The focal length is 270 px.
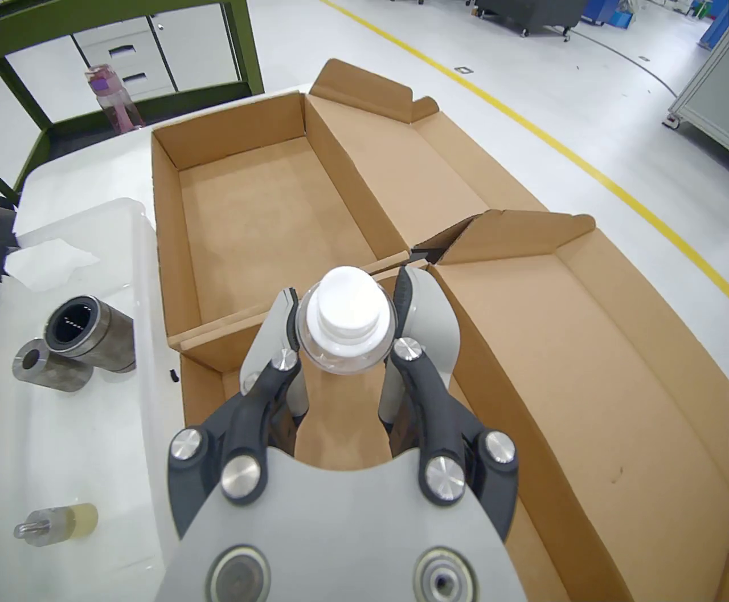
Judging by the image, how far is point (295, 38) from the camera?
7.415ft

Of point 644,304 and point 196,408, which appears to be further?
point 644,304

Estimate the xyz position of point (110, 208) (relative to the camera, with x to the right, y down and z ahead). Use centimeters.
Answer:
(-22.2, -7.4, 23.5)

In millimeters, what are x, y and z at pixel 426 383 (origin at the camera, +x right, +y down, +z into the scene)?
(20, 27, 79)

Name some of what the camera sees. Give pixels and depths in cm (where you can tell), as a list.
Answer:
- bored steel cylinder (49, 365)
- bearing sleeve (85, 329): 20.8 cm
- pin (55, 525)
- tray (85, 422): 23.9 cm

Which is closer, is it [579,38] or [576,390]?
[576,390]

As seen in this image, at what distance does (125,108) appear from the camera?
0.652m

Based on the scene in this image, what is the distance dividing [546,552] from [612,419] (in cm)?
11.5

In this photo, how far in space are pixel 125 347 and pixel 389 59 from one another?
2.611 m

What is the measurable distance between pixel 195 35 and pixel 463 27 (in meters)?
2.566

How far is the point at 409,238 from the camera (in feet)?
0.824

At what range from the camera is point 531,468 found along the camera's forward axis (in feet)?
0.609

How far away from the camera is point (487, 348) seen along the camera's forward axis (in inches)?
7.87

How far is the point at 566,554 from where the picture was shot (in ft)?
0.551

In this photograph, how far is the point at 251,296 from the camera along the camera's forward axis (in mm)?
297

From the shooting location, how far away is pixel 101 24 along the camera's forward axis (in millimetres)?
426

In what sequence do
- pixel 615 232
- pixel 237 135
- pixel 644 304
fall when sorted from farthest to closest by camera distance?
pixel 615 232 > pixel 237 135 > pixel 644 304

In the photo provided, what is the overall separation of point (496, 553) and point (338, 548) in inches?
1.17
